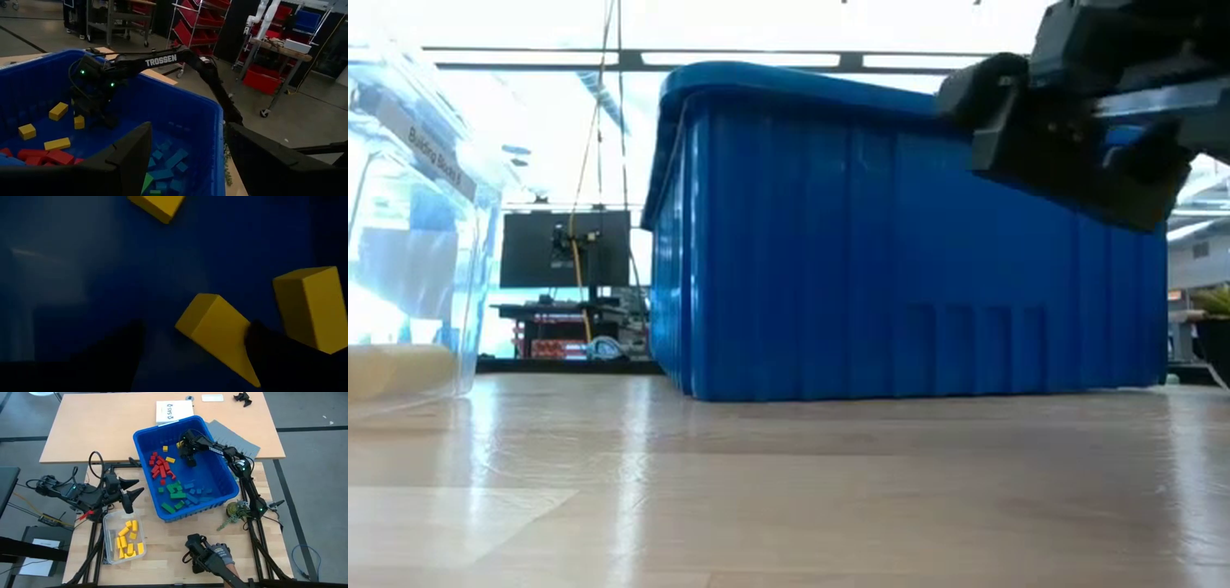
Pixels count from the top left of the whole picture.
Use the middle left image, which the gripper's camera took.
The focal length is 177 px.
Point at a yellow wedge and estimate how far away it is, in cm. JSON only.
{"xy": [215, 329], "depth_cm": 9.6}
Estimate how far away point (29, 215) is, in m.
0.09
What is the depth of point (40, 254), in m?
0.09
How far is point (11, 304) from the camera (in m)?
0.09
